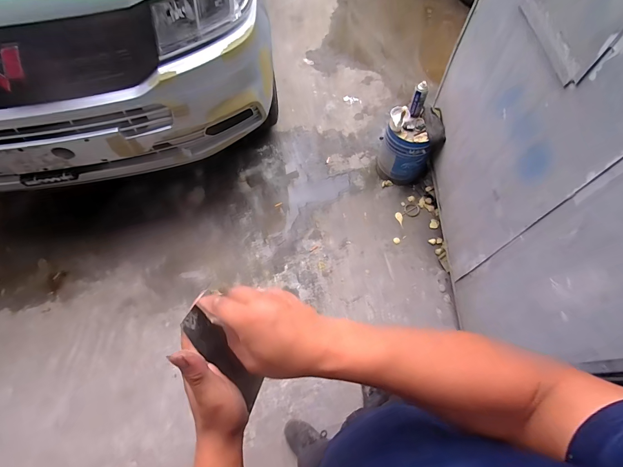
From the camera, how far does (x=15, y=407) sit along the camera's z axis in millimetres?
1203

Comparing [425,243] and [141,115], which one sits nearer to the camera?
[141,115]

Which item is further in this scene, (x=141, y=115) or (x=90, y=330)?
(x=90, y=330)

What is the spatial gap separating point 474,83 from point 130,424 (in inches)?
76.76

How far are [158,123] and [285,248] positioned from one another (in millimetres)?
839

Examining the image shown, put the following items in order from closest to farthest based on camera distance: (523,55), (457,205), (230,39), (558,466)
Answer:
(558,466) < (523,55) < (230,39) < (457,205)

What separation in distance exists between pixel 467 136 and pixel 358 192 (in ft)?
2.235

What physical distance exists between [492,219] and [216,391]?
1.163 meters

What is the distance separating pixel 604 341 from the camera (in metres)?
0.676

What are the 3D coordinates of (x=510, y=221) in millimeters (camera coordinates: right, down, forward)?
(678, -42, 1038)

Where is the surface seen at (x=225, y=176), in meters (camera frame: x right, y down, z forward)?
(-0.516, -0.345, 1.866)

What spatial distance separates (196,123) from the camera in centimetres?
127.9

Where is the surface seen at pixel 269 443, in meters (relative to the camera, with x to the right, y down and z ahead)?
(-0.156, 0.794, 1.160)

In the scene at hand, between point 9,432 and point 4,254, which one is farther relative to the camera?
point 4,254

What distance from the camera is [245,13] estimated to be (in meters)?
1.157

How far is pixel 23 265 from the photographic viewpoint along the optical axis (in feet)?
5.441

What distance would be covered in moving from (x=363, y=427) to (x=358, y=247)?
1.317m

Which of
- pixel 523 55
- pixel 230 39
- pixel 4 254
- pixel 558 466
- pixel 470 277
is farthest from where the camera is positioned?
pixel 4 254

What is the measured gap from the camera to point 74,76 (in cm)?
102.6

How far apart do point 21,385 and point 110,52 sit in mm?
1325

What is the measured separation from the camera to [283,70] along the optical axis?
228.4 centimetres

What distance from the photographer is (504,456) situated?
24.2 centimetres

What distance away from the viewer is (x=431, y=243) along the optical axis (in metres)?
1.716
